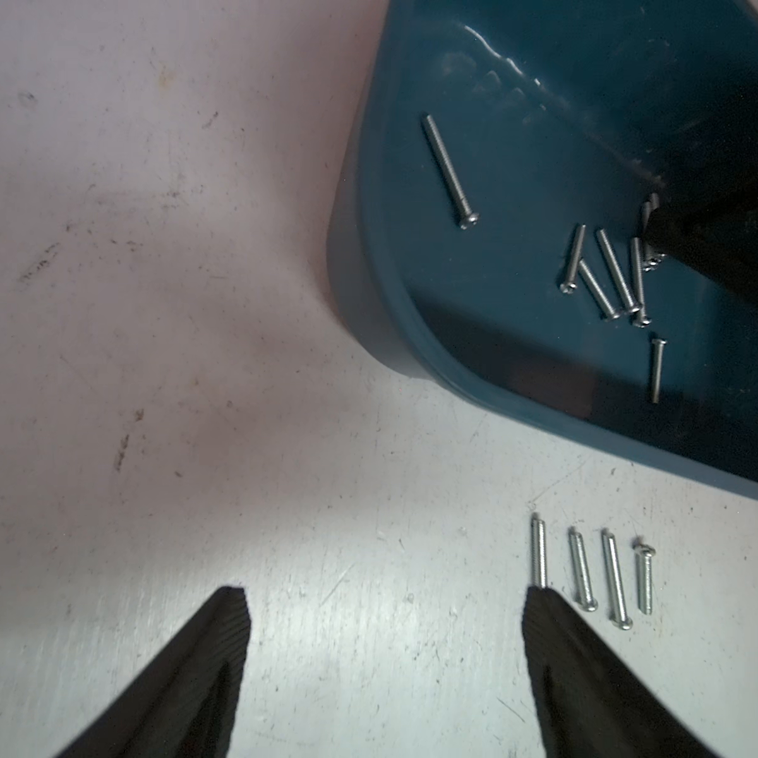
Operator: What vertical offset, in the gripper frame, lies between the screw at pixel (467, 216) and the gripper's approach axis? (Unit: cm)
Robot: 6.3 centimetres up.
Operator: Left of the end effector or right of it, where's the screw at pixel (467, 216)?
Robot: Right.
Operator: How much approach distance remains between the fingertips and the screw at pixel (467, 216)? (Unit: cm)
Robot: 11.7 centimetres.
